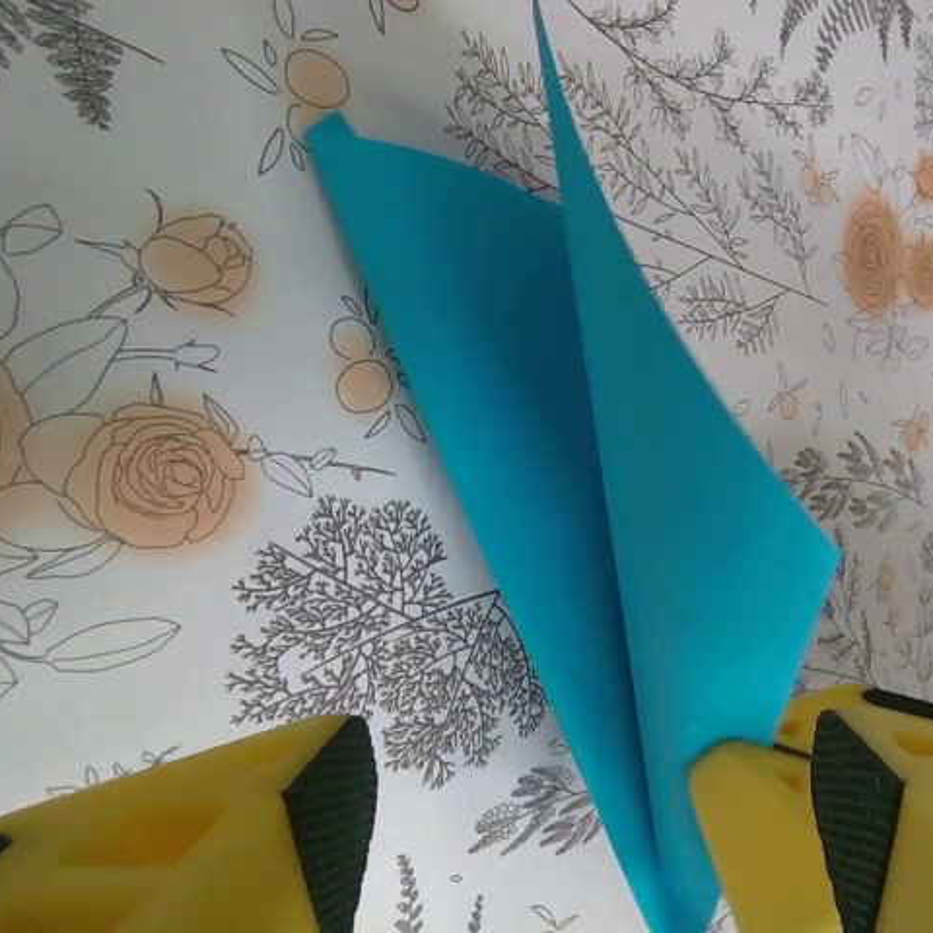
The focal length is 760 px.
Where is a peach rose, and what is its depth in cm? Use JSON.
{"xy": [154, 475], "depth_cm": 13.6}
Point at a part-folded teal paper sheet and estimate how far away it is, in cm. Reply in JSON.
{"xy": [663, 601], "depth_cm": 13.3}
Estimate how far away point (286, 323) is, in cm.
14.9
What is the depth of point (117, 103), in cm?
12.8
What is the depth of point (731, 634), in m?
0.131
